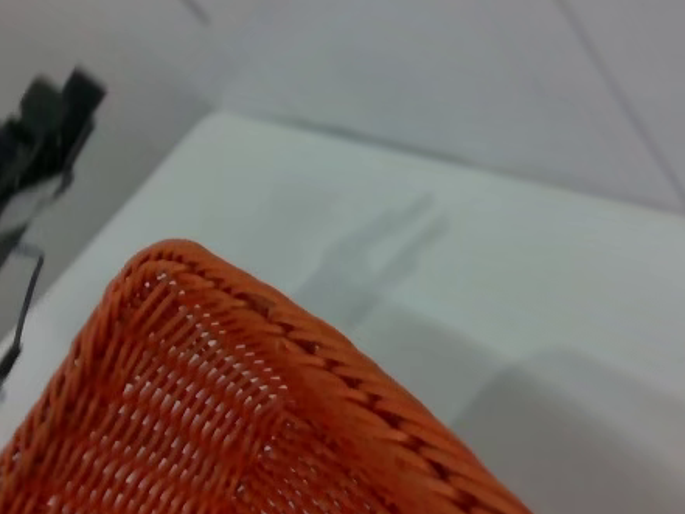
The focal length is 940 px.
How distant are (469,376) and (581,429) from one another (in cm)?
7.7

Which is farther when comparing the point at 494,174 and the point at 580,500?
the point at 494,174

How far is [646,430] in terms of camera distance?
0.400 m

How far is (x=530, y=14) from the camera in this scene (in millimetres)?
416

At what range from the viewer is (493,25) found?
44.5 cm

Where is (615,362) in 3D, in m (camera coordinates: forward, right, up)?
(0.433, 0.127, -0.049)

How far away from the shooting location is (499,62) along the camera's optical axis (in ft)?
1.545

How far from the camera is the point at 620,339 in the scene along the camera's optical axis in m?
0.439

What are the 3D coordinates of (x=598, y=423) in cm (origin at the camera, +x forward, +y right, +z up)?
(41.8, 11.5, -7.5)

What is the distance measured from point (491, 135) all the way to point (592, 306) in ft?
0.450

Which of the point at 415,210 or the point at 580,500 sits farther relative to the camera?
the point at 415,210

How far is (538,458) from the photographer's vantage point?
0.425 metres

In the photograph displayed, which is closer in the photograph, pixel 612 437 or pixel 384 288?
pixel 612 437

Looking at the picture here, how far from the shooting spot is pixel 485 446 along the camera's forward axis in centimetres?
44.8

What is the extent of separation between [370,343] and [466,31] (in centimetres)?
18.7

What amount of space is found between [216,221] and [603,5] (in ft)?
1.430

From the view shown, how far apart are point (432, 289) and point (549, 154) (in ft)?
0.331

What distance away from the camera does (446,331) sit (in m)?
0.513

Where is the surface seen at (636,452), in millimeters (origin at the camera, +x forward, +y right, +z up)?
(397, 125, -84)

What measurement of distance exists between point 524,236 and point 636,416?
14.4cm

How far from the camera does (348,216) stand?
637mm
